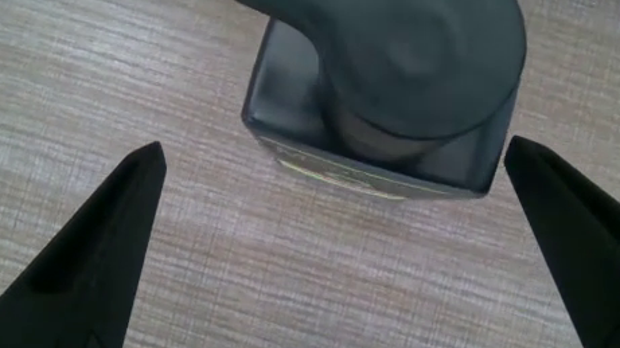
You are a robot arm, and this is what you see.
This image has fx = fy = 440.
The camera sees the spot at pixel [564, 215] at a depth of 0.094 m.
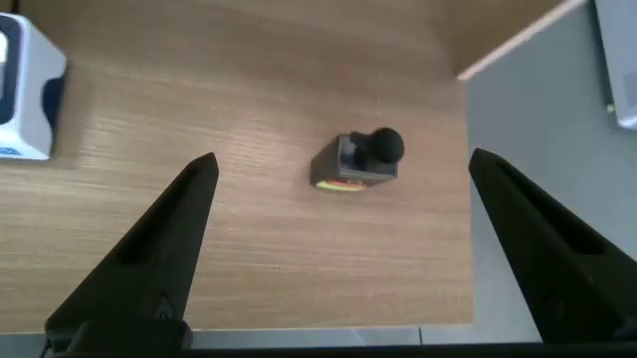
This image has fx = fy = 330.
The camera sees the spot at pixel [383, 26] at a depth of 0.440 m.
